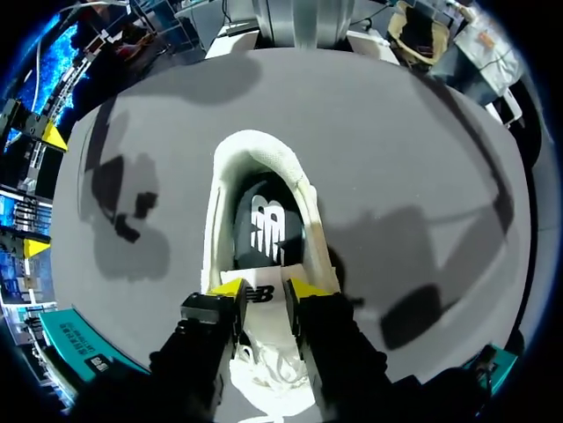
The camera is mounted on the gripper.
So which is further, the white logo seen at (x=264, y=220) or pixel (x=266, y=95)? Pixel (x=266, y=95), it's more distant.
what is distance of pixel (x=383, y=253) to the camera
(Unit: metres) 0.183 metres or so.
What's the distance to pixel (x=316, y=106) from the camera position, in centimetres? 21.9 centimetres, roughly.
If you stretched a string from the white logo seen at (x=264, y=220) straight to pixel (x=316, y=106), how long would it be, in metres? approx 0.174 metres
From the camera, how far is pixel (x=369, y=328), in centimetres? 16.9 centimetres, roughly.
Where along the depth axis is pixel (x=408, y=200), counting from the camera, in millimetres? Pixel (x=408, y=200) sits about 187 millimetres away.
